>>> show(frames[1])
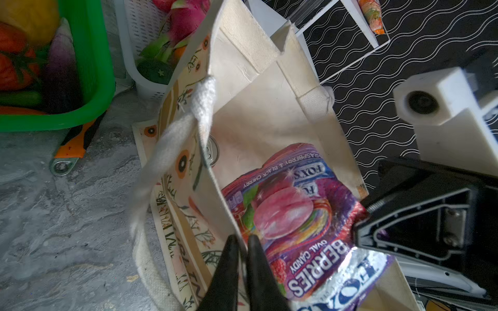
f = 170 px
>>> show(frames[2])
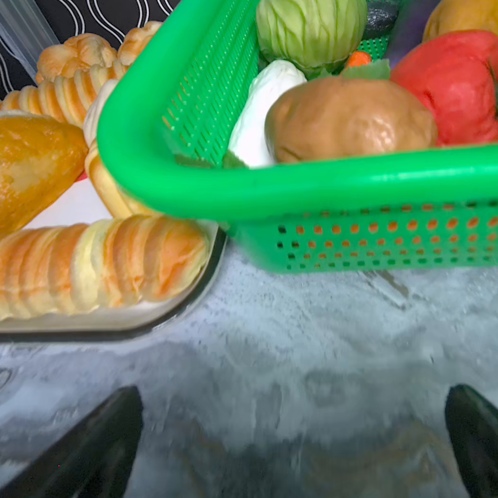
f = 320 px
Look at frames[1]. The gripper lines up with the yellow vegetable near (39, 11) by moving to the left.
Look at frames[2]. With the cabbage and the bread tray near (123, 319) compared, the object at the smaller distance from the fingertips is the bread tray.
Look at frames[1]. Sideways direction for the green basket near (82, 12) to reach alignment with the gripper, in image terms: right.
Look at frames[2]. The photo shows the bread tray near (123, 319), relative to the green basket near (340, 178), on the left.
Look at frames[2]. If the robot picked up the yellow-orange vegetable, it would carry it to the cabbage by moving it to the left in the frame.
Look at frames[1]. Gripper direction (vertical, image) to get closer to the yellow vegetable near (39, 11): up.
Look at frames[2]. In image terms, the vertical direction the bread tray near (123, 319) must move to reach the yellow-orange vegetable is up.
